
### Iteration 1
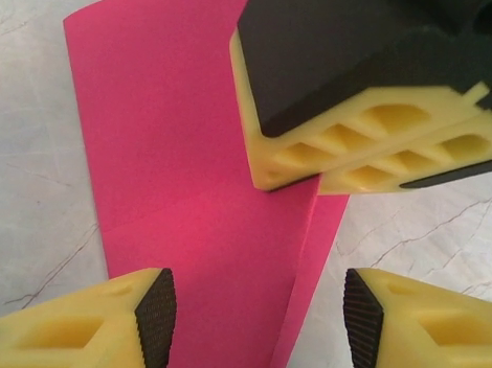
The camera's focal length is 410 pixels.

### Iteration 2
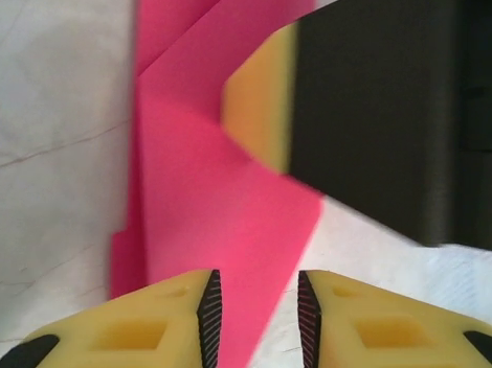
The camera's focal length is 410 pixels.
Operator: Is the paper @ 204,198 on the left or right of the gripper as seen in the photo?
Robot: Relative to the gripper, the paper @ 204,198 is on the left.
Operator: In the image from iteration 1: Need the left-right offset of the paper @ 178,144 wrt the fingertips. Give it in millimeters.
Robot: The lateral shift required before the jaws line up with the paper @ 178,144 is 28 millimeters left.
